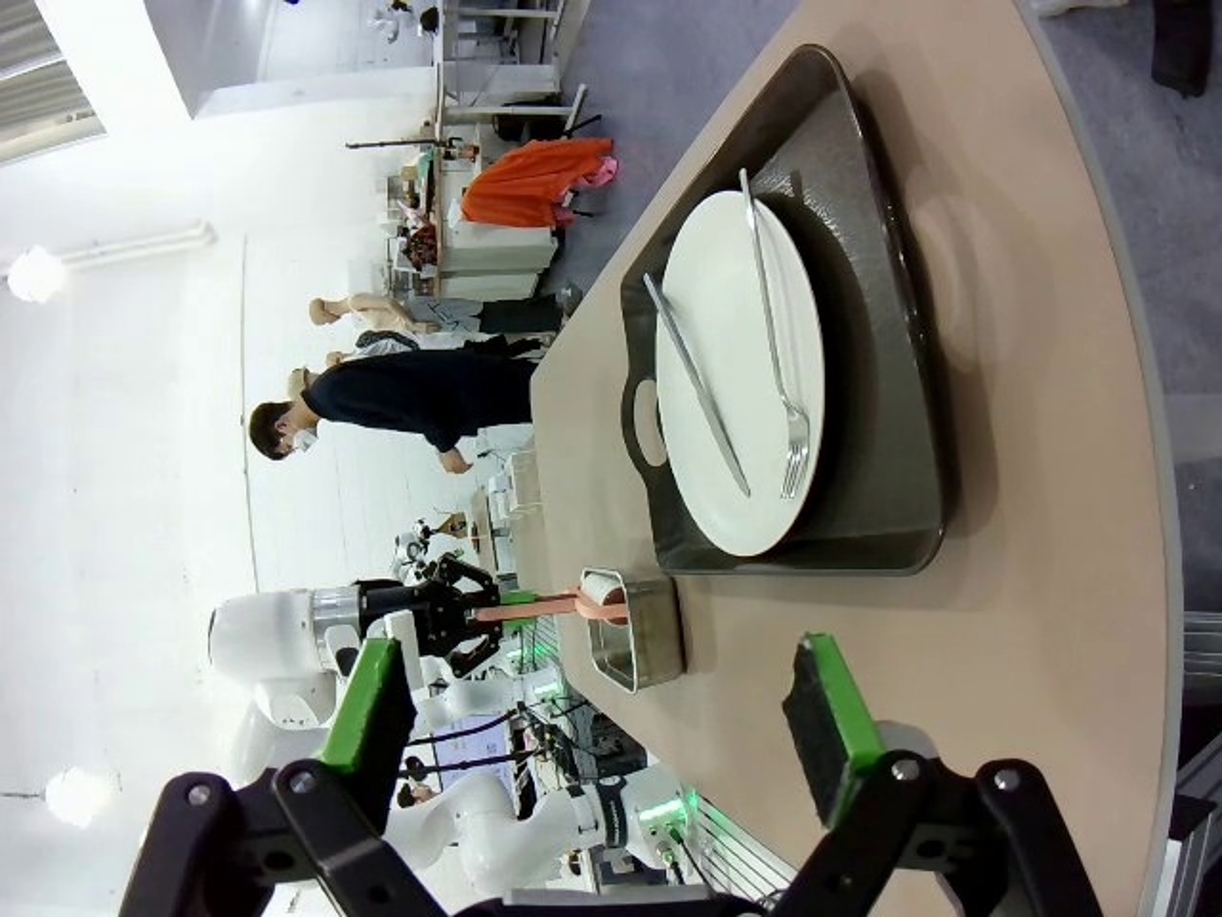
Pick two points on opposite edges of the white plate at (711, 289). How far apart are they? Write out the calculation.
Actual size: about 25.1 cm
Edge pixels: (740, 197), (740, 554)
Size in pixels = 554 - 197 = 357 px
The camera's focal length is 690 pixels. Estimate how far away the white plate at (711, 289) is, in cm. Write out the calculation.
Depth = focal length * actual size / size in pixels = 690 * 25.1 / 357 = 48.5 cm
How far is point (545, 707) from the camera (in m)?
2.23
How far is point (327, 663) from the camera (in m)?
0.64
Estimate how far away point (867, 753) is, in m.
0.10
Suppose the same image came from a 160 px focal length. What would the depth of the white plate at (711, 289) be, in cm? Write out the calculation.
Depth = focal length * actual size / size in pixels = 160 * 25.1 / 357 = 11.2 cm
